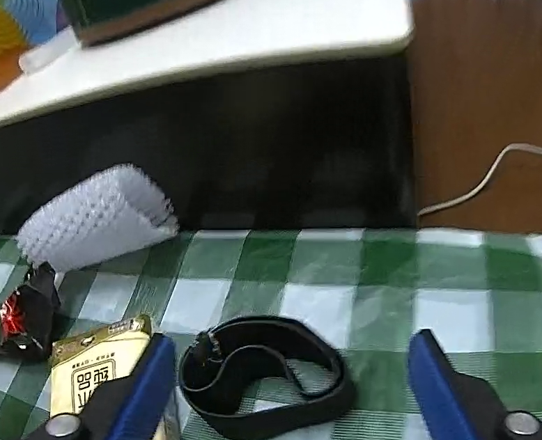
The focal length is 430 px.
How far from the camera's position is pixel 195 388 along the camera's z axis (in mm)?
148

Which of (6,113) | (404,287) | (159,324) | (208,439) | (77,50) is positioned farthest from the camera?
(77,50)

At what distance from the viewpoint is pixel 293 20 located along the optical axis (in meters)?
0.18

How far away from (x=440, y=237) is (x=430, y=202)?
484 mm

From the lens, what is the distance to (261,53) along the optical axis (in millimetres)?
161

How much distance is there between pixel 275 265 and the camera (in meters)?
0.21

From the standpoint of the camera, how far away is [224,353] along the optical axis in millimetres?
162

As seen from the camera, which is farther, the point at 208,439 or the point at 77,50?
the point at 77,50

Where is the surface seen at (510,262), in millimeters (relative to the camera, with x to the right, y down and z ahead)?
(110, 19, 174)

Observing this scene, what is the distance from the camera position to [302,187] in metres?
0.20

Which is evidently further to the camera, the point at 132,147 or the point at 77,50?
the point at 77,50

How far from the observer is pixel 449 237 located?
7.60 inches

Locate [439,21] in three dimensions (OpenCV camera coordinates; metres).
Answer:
(0.556, -0.674, 1.248)

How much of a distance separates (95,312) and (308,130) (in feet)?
0.49

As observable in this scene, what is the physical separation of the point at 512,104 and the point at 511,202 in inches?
13.01

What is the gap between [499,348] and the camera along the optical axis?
0.15 m

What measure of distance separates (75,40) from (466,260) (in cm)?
32.7

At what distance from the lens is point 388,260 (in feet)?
0.63

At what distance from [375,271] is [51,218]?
0.17 meters

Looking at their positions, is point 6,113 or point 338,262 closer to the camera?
point 338,262

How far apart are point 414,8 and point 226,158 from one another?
1505 millimetres

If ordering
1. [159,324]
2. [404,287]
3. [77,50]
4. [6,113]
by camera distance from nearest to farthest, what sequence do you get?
[404,287], [159,324], [6,113], [77,50]

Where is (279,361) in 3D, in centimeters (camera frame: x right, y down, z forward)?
(0.3, 5.1, 15.0)
